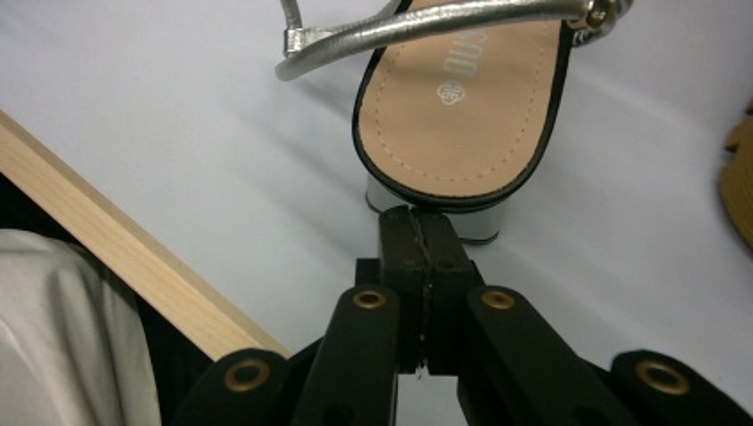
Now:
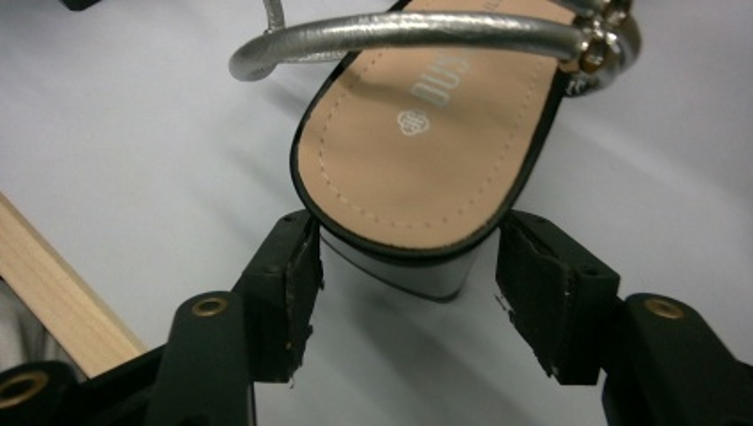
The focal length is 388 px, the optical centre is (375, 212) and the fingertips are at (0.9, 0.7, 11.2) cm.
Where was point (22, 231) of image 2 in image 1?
[76, 191]
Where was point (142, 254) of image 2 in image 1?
[184, 204]
